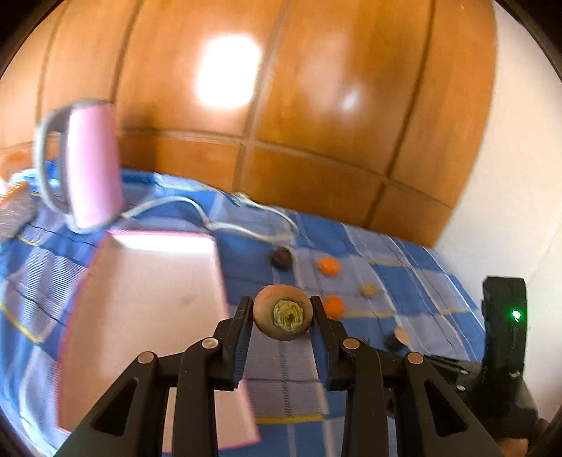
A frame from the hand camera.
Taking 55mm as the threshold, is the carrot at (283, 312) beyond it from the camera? yes
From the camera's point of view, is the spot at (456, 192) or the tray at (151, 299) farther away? Out of the tray at (151, 299) and the spot at (456, 192), the one further from the camera is the spot at (456, 192).
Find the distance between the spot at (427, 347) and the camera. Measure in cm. The spot at (427, 347) appears at a camera distance of 27.5cm.
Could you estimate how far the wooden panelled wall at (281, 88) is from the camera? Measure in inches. Looking through the camera, the wooden panelled wall at (281, 88) is about 15.1in away.
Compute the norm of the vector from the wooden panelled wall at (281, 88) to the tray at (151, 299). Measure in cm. The real-world distance between the wooden panelled wall at (281, 88) and the tray at (151, 299) is approximately 47.0cm.
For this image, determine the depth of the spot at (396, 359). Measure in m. Seen from the camera, the spot at (396, 359) lies at a depth of 0.069m.
